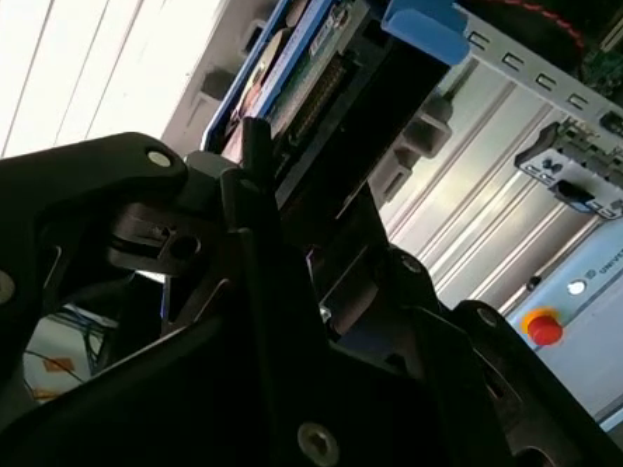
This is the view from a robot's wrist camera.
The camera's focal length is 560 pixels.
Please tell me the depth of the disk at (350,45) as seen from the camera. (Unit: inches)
5.1 in
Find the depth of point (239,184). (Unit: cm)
11.7 cm
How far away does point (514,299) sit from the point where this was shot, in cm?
60.4 cm
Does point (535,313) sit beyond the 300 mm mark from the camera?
Yep
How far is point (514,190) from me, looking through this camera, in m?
0.532 m
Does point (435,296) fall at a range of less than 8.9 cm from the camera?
Nope
